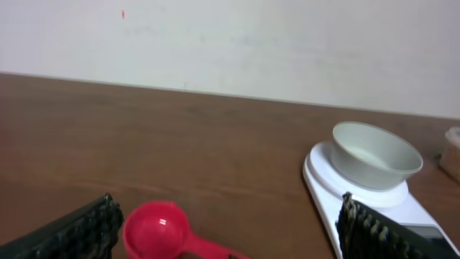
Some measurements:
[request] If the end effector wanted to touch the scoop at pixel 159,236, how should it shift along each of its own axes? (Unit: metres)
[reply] left 0.075 / down 0.134 / forward 0.097
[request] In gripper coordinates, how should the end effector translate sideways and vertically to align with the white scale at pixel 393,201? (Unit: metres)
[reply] right 0.223 / down 0.157
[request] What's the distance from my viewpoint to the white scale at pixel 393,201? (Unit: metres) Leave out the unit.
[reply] 0.318
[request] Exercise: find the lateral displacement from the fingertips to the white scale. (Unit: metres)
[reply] right 0.223
